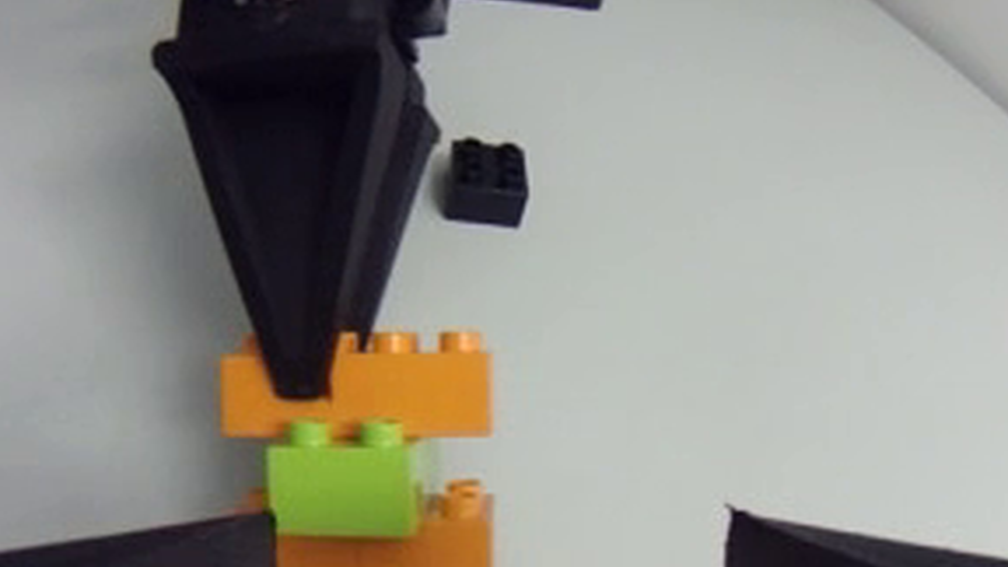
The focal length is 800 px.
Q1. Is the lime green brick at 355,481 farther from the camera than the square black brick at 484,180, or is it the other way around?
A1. The square black brick lies farther out.

